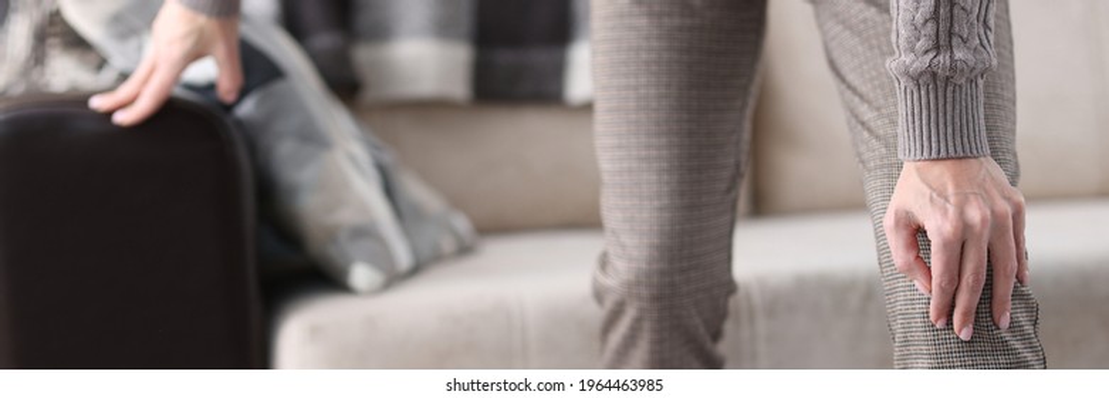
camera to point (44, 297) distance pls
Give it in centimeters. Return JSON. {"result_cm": 201.0}
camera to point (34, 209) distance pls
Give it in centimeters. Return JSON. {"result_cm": 197.6}
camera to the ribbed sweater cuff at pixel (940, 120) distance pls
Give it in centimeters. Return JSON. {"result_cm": 141.3}
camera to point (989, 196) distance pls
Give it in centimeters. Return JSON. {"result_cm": 139.8}
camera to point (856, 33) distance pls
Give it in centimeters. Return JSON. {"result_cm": 157.1}
